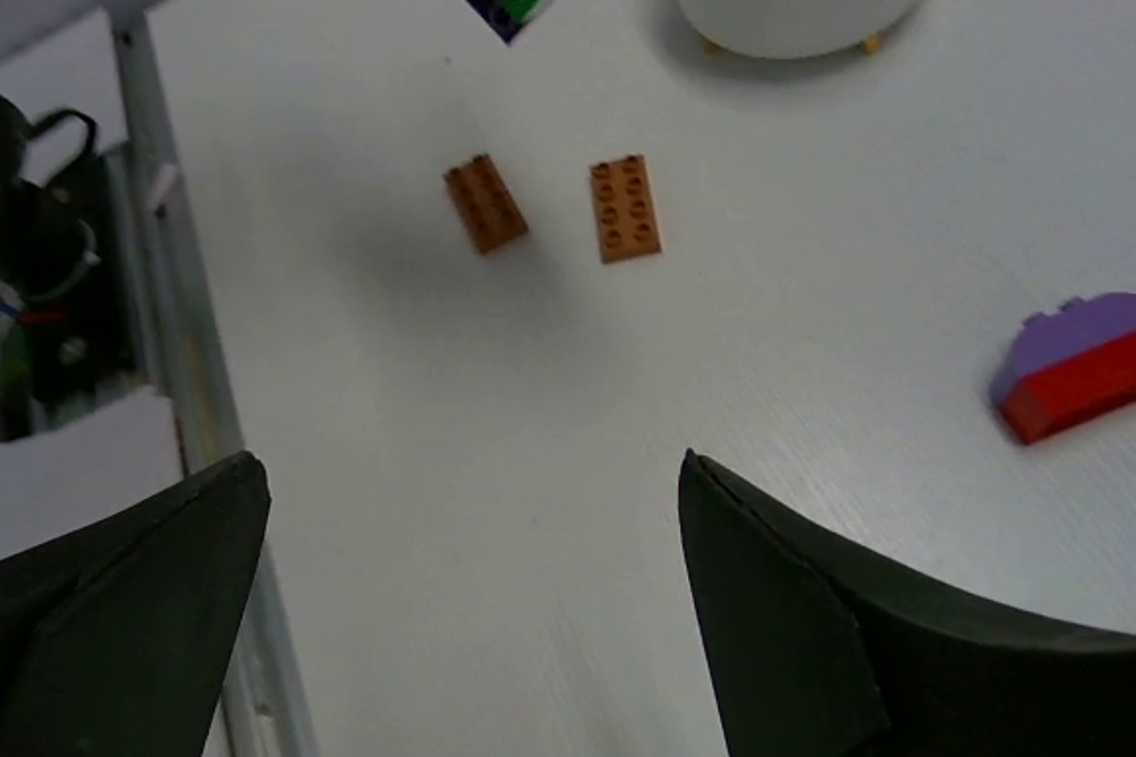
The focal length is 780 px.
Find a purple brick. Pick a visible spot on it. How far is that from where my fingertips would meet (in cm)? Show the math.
Where the fingertips would meet: at (472, 472), depth ≈ 14.9 cm
Purple brick: at (1085, 324), depth ≈ 30.7 cm
Ahead = object depth − fingertip depth = 30.7 − 14.9 = 15.8 cm
Right of the fingertips ≈ 24.0 cm
Down from the fingertips ≈ -4.1 cm
Total distance = √(ahead² + right² + down²) = √(15.8² + 24.0² + (-4.1)²) = 29.0 cm
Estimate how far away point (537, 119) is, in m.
0.48
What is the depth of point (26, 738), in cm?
7.5
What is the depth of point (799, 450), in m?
0.35
